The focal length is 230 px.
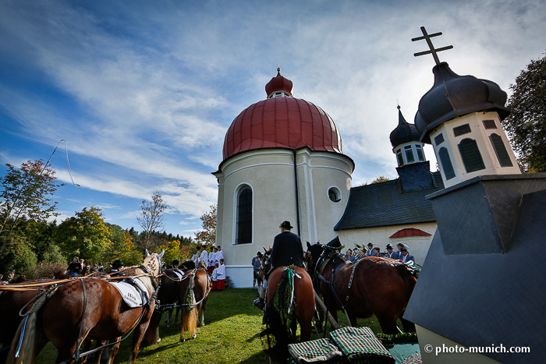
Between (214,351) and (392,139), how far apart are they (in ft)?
55.0

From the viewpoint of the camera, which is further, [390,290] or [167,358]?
[167,358]

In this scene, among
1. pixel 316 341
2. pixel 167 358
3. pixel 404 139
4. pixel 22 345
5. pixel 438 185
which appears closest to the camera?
pixel 316 341

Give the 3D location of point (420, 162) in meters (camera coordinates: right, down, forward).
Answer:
(9.28, -1.23, 14.48)

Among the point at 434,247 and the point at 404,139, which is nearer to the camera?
the point at 434,247

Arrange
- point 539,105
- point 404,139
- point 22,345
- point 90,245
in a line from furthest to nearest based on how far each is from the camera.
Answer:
point 90,245, point 404,139, point 539,105, point 22,345

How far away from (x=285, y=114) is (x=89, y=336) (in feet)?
47.3

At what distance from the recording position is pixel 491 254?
77.2 inches

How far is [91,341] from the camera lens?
3.70 meters

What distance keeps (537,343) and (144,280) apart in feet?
16.1

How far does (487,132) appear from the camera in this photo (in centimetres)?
257

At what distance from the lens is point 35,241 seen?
21828mm

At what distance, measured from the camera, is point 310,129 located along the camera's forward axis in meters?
15.3

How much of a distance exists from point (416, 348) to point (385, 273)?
1138 mm

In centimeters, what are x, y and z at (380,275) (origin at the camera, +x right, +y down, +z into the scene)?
(170, 148, 363)

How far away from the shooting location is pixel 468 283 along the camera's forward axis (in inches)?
76.4

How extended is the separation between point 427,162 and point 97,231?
1244 inches

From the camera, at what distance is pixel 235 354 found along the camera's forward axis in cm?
425

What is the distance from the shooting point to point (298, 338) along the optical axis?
4.53 meters

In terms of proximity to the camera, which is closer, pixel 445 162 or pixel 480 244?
pixel 480 244

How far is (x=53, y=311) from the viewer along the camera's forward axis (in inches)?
105

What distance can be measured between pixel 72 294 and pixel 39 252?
90.2 feet

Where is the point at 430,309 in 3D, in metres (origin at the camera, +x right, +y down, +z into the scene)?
(1.46, 1.19, 2.13)
